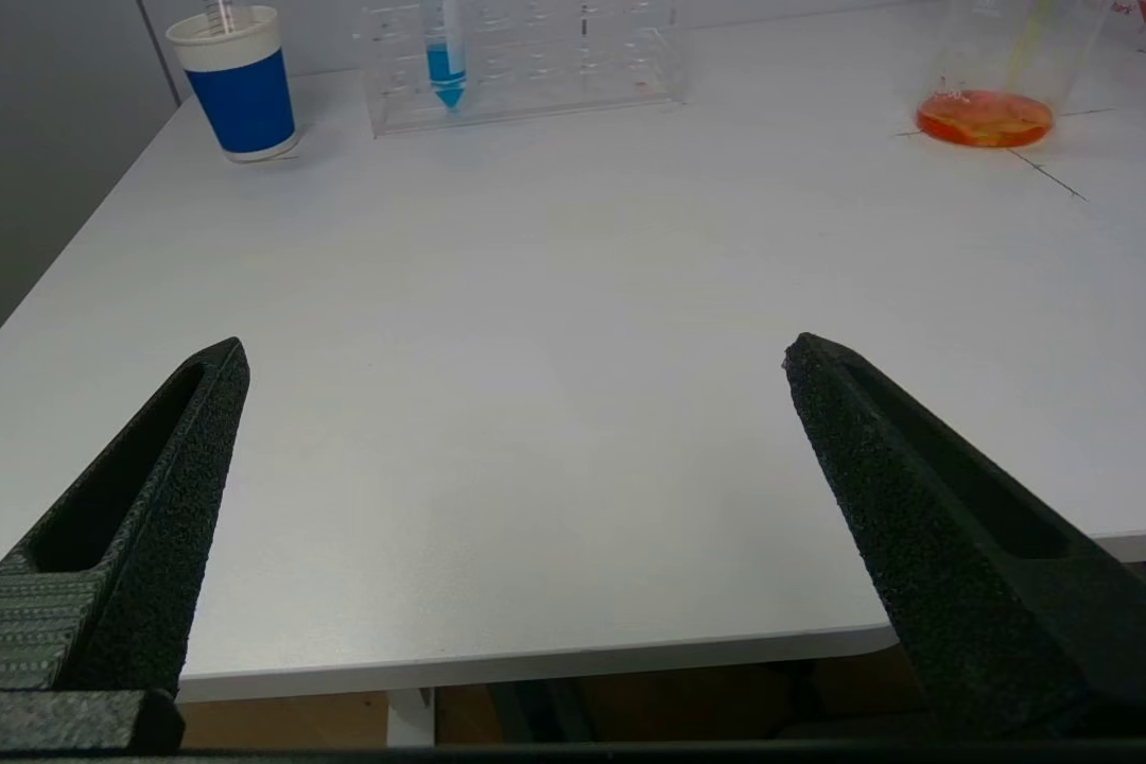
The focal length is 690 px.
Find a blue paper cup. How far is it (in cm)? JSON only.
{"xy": [230, 59], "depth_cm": 45.7}
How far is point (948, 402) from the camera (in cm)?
26.7
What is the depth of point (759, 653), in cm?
21.2
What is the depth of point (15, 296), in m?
0.954
